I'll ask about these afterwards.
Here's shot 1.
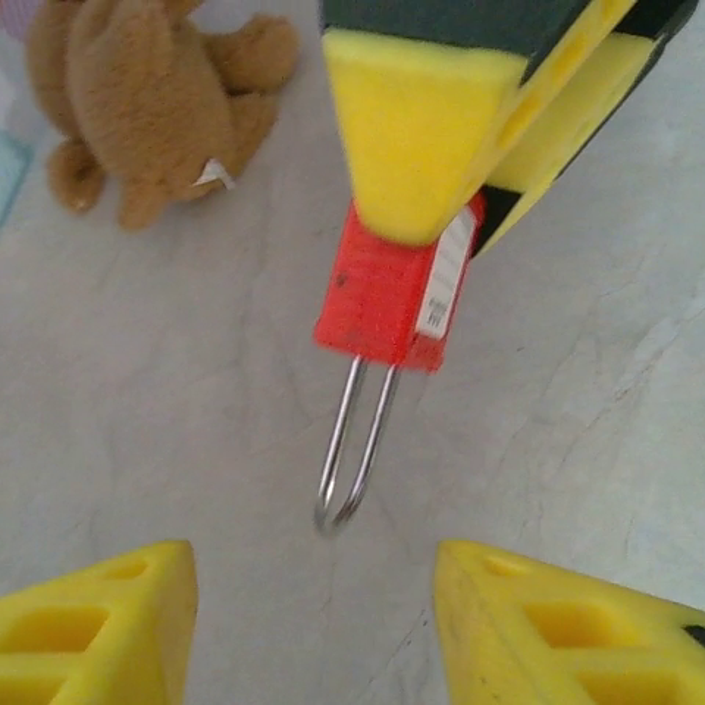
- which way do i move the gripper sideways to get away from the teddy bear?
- right
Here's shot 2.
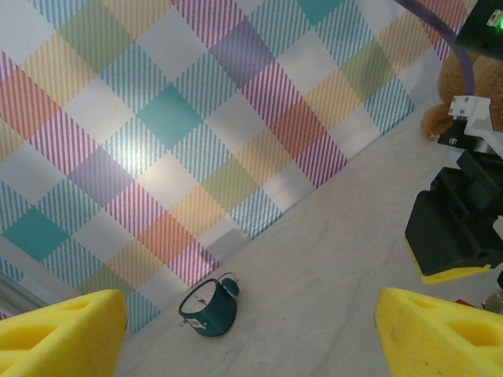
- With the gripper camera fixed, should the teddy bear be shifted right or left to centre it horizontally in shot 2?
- left
